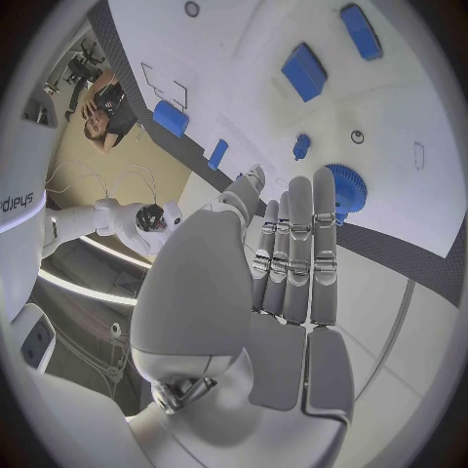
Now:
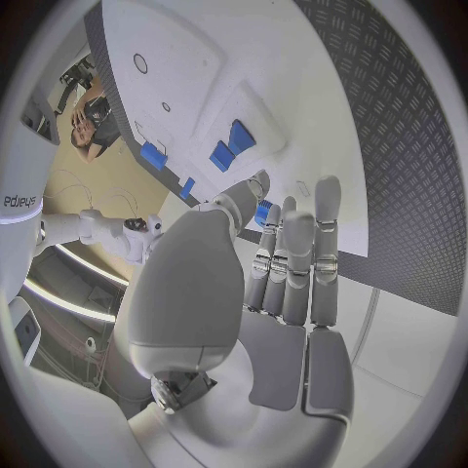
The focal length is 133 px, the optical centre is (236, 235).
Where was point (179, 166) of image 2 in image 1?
[206, 125]
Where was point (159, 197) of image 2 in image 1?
[179, 180]
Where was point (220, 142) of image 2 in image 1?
[303, 50]
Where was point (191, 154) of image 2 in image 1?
[227, 98]
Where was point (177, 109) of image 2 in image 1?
[213, 6]
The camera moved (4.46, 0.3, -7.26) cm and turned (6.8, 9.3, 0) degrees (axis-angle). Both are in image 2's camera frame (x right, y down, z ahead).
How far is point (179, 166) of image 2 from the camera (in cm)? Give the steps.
In image 1: (206, 125)
Lens distortion: too large to triangulate
Depth ≈ 27.1 cm
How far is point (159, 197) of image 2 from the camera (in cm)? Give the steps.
In image 1: (179, 180)
Lens distortion: too large to triangulate
Depth ≈ 196.6 cm
